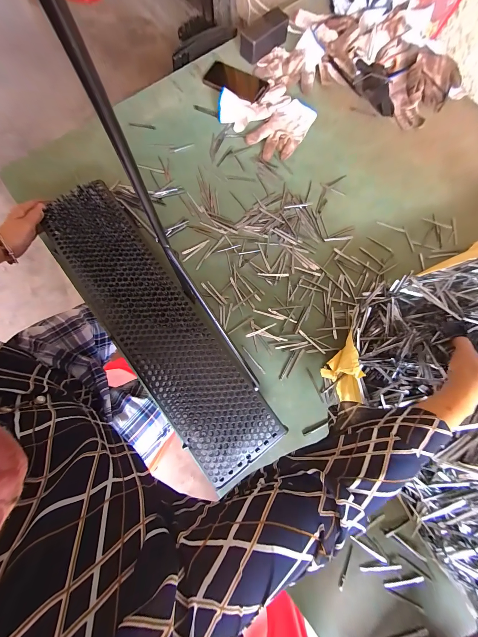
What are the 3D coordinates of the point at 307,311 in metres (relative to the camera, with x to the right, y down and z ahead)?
(0.143, -0.015, 0.503)

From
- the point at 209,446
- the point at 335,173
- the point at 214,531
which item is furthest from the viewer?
the point at 335,173

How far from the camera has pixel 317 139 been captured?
587 millimetres

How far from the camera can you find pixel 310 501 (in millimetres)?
226

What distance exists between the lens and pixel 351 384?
0.46m

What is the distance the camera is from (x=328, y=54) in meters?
0.63

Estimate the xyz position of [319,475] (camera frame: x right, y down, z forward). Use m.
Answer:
(0.081, 0.159, 0.243)

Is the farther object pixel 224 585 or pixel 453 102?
pixel 453 102

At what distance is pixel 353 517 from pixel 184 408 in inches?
10.19

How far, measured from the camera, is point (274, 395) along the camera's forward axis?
0.46m

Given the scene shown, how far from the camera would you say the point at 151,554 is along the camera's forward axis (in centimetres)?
16.3

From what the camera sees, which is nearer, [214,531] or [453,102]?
[214,531]

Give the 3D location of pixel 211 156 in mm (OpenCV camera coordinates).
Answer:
(-68, -399, 590)

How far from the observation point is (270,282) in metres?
0.51

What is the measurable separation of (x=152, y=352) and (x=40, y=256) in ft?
4.11

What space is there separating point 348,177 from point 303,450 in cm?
60.5

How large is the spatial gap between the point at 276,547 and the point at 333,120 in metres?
0.83

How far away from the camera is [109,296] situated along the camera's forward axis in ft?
1.40

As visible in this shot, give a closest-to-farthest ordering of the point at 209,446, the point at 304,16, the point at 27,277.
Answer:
the point at 209,446 → the point at 304,16 → the point at 27,277

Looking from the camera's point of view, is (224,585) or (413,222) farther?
(413,222)

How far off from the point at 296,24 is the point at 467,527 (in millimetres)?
1188

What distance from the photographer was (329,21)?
64.4 centimetres

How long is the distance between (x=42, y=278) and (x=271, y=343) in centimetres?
127.7
